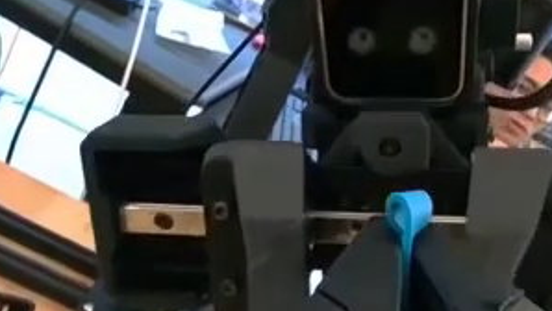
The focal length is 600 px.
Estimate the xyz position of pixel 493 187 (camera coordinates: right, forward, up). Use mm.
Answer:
(55, 148, -8)

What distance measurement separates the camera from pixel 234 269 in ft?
0.575

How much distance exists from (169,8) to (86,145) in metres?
0.905

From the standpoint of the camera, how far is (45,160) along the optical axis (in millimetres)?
2314

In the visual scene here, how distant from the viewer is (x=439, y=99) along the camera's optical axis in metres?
0.182

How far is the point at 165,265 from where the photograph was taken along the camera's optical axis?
20.4 centimetres

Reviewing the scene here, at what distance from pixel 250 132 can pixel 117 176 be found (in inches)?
14.46

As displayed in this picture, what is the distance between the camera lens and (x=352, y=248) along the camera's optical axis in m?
0.090

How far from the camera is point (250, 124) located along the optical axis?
1.822 feet

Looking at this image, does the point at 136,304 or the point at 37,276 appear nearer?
the point at 136,304

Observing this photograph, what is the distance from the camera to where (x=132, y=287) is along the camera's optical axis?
20.1 cm

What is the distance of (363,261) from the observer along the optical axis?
85 mm

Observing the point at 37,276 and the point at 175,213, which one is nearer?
the point at 175,213

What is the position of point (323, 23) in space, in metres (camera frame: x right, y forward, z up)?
(0.014, 0.177, 0.039)

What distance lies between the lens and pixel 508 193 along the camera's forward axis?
14.6 centimetres

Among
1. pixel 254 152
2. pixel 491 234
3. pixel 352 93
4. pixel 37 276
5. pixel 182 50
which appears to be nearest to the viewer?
pixel 491 234

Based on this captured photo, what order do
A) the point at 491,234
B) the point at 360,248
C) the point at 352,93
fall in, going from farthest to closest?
the point at 352,93 → the point at 491,234 → the point at 360,248

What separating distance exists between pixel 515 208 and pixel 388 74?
6.1 centimetres

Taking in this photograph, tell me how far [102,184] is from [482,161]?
0.112m

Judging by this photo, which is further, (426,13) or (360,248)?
(426,13)

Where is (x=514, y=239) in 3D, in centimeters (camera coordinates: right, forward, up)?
(5.7, 13.9, -2.0)

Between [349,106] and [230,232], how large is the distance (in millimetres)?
53
